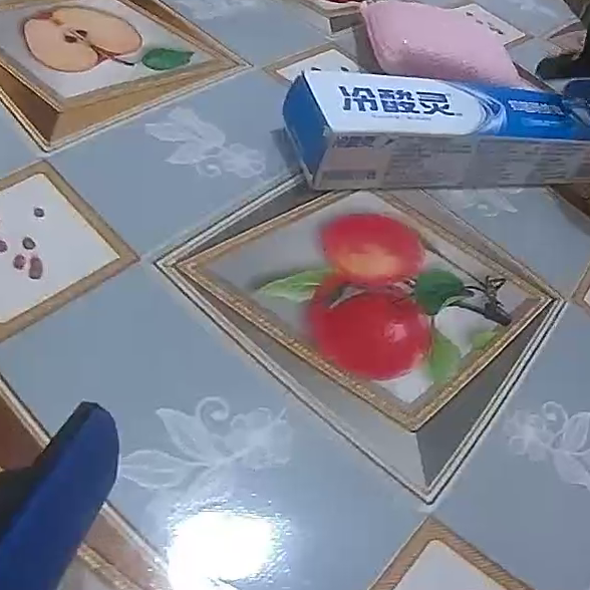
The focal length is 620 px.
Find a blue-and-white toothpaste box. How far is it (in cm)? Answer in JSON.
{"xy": [359, 131], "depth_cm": 27.0}
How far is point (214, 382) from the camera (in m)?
0.203
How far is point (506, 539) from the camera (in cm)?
19.7
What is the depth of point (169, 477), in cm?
17.5
